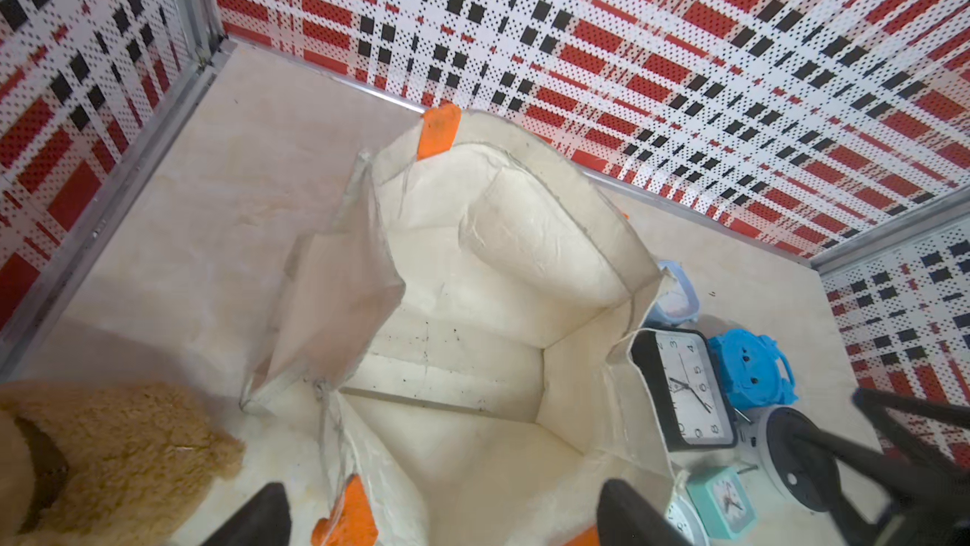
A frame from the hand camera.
<question>Which half of the picture would contain the tan plush toy at [20, 480], left or right, after a flip that keeps the top and bottom edges where they are?</question>
<answer>right</answer>
<question>If the tan plush toy at [20, 480] were dragged vertically to the bottom of the photo, would the bottom-left quarter contain it?</question>
<answer>yes</answer>
